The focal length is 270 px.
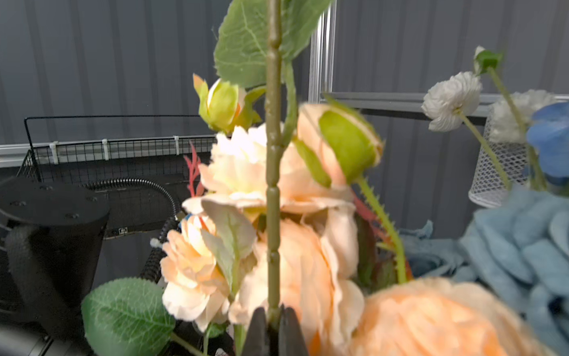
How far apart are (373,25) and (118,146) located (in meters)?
0.558

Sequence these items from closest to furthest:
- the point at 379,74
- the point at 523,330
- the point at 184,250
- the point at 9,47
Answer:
the point at 523,330, the point at 184,250, the point at 9,47, the point at 379,74

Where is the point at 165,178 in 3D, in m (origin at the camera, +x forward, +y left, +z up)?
(0.538, 0.241, -0.001)

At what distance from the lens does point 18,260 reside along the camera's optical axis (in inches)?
5.35

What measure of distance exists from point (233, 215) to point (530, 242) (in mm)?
110

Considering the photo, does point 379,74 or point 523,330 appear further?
point 379,74

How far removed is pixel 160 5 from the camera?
0.489 m

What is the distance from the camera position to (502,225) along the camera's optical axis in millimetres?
111

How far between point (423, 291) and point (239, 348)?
0.070 metres

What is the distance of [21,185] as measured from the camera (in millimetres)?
163

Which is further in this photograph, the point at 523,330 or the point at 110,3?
the point at 110,3

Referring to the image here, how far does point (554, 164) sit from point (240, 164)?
18.8 cm

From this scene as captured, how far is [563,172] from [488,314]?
0.440 feet

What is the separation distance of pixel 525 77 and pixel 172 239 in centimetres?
47.8

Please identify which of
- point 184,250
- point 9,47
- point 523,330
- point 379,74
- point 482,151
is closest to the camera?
point 523,330

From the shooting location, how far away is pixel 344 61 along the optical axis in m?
0.650

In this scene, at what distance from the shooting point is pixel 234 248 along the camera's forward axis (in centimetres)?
10.8

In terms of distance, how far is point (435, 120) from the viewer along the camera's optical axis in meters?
0.329

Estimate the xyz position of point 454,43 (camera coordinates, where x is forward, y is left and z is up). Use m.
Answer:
(0.443, -0.276, 0.205)

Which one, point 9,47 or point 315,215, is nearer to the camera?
point 315,215

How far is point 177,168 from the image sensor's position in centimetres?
56.4

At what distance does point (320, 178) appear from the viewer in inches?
3.52

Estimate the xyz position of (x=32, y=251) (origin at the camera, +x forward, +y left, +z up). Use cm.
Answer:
(13.8, 13.2, -3.6)
